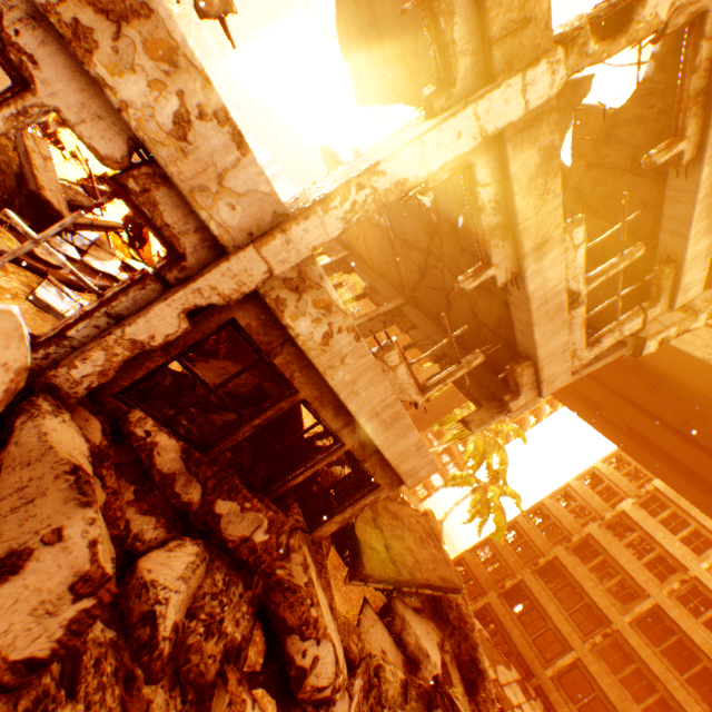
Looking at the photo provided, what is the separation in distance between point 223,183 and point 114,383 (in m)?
2.33

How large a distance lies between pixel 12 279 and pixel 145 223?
313cm

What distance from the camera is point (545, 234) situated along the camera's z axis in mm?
4594

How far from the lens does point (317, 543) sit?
6.75m

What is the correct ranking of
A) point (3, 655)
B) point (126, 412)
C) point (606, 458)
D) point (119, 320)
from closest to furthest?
point (3, 655) → point (119, 320) → point (126, 412) → point (606, 458)

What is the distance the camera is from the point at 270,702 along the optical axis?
13.3ft

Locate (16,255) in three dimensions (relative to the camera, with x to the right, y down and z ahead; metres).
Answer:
(-2.78, -0.82, 2.92)

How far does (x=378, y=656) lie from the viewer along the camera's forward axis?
6.12 m

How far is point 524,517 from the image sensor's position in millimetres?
33312

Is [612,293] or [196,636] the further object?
[612,293]

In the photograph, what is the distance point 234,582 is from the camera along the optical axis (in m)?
3.94

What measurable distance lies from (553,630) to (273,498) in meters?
28.3

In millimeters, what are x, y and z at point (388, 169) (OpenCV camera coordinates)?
(311, -1766, 3373)

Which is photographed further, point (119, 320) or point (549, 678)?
point (549, 678)

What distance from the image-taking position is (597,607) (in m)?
23.6

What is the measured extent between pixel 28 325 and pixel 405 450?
5484 mm

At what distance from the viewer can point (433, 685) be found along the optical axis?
5633 mm

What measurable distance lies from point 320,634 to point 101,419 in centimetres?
346

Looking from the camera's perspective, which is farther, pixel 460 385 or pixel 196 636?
pixel 460 385

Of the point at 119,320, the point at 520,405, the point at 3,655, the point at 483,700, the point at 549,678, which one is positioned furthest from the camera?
the point at 549,678

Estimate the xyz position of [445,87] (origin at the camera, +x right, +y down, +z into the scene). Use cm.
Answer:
(85, -255, 337)

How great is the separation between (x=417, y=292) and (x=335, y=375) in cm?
609

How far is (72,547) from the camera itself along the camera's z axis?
2340 mm
